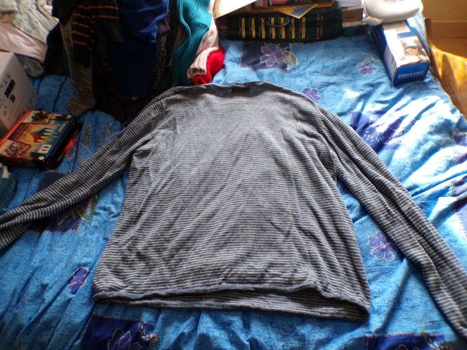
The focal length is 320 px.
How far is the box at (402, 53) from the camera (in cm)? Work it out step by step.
Edges: (390, 23), (414, 80)
Actual size ≈ 20.1 cm
Size in pixels = √((414 − 390)² + (80 − 23)²) = 62 px
Distance = focal length × actual size / size in pixels = 320 × 20.1 / 62 = 103.7 cm
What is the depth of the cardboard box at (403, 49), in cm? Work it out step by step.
Edges: (390, 23), (415, 80)
Actual size ≈ 20.1 cm
Size in pixels = √((415 − 390)² + (80 − 23)²) = 62 px
Distance = focal length × actual size / size in pixels = 320 × 20.1 / 62 = 103.7 cm
